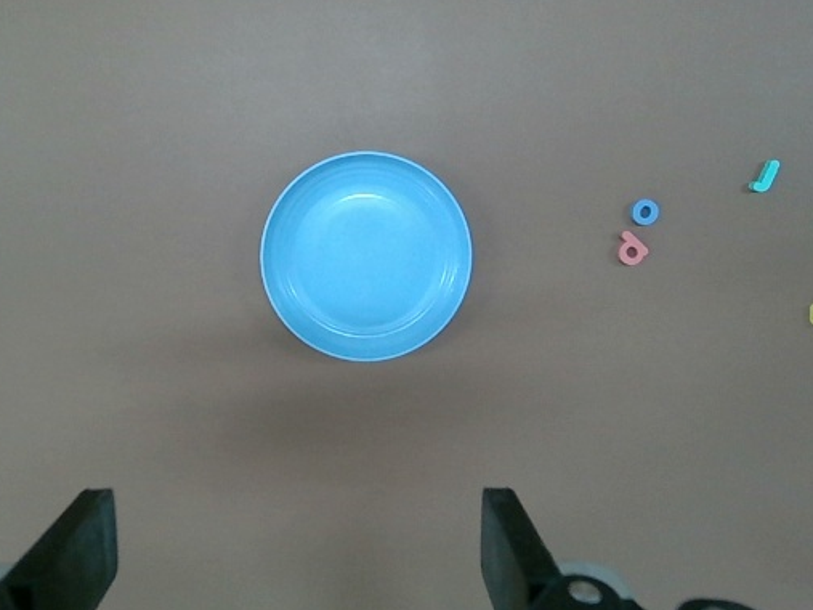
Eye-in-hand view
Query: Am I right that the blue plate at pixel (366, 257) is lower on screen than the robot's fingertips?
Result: No.
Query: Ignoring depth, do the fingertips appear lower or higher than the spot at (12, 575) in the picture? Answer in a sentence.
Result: The fingertips are higher in the picture.
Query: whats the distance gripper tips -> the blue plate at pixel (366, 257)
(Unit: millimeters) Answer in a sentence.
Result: The distance from the fingertips to the blue plate at pixel (366, 257) is 442mm.
